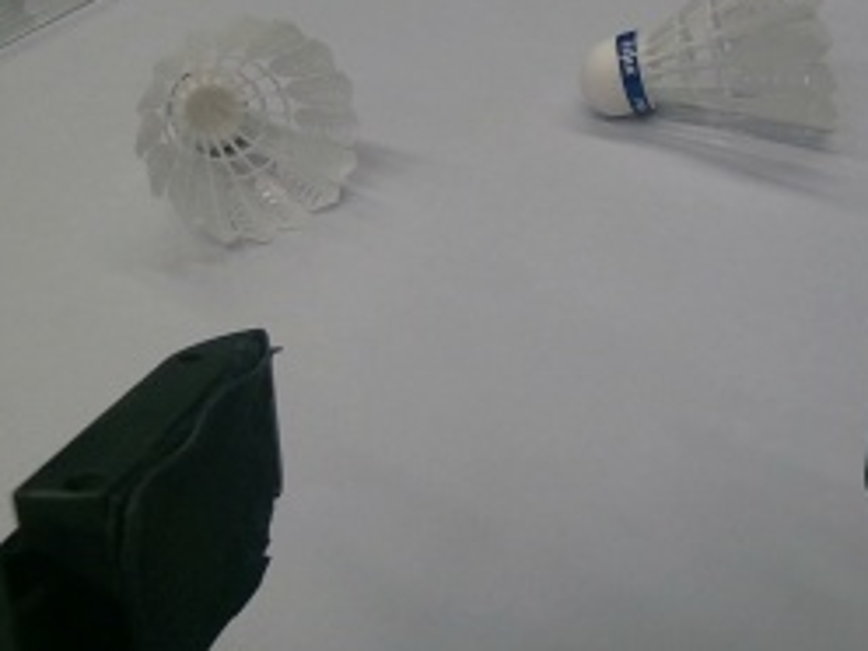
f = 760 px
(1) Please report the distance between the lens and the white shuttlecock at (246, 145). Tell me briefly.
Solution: From the viewpoint of this photo, the white shuttlecock at (246, 145) is 22.0 cm away.
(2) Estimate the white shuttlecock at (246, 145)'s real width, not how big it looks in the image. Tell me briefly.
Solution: To grasp the white shuttlecock at (246, 145), the gripper must open about 6.2 cm.
